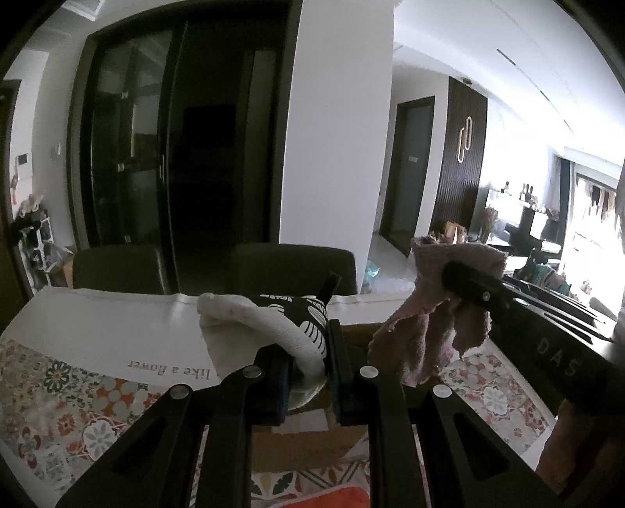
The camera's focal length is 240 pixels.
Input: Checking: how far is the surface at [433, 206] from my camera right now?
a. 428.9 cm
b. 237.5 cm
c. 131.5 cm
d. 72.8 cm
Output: b
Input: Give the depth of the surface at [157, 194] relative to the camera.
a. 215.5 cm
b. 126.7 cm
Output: b
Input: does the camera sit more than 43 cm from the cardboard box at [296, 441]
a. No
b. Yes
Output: a
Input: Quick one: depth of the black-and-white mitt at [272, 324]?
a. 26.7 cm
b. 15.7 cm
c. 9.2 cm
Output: c
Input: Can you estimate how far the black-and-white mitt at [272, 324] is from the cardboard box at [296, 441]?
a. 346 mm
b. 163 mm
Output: b
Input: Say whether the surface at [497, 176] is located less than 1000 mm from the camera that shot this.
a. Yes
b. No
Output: b
